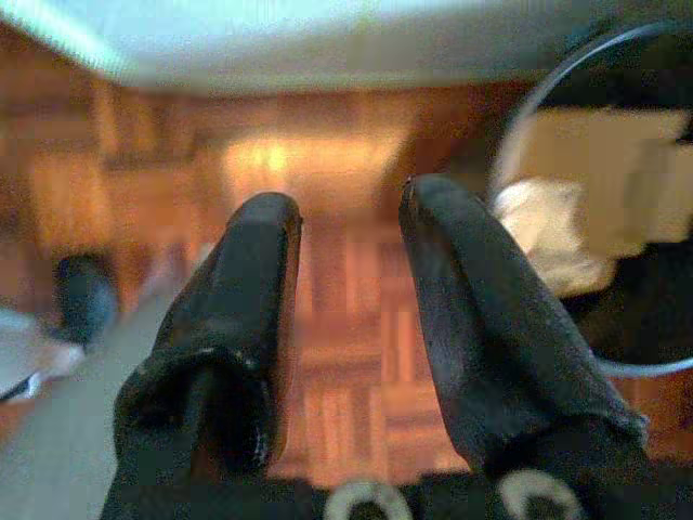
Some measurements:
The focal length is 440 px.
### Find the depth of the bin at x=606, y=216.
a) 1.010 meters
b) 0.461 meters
b

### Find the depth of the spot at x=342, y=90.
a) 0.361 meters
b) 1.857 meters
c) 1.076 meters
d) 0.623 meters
d

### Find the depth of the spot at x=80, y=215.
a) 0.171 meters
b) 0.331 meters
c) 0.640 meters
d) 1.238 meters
c

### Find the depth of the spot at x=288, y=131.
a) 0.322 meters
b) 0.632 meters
b

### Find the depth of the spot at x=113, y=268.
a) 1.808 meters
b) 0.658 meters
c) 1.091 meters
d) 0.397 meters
b

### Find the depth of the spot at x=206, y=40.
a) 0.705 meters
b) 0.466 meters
b

